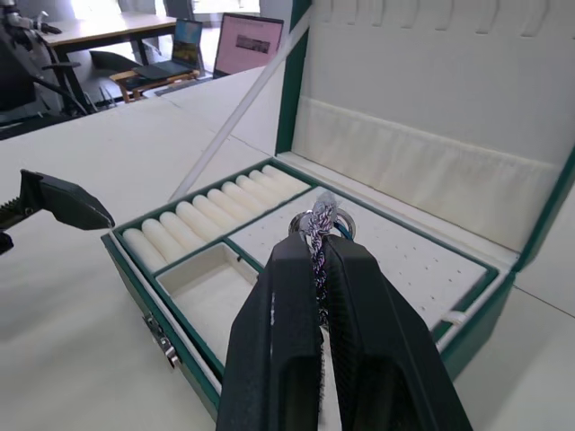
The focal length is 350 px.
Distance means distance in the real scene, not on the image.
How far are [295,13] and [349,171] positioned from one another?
137 mm

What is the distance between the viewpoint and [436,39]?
0.23 meters

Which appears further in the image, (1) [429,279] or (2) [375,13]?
(2) [375,13]

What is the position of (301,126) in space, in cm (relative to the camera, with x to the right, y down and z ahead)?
(1.4, -8.4, 33.3)

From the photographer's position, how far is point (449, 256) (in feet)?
0.72

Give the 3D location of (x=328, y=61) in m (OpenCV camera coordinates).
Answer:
(0.035, -0.129, 0.293)

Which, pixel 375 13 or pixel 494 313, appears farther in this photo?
pixel 375 13

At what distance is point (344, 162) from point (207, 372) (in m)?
0.20

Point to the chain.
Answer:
[319,229]

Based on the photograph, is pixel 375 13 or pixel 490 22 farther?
pixel 375 13

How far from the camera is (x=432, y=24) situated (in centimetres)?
22.8

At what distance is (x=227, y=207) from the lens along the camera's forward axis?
0.28m

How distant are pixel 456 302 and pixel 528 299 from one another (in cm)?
10.7

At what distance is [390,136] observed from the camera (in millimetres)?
268

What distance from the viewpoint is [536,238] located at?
205 mm

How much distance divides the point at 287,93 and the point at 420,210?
6.24 inches

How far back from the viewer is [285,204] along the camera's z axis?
272 mm

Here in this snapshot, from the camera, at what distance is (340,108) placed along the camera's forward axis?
29.7 centimetres
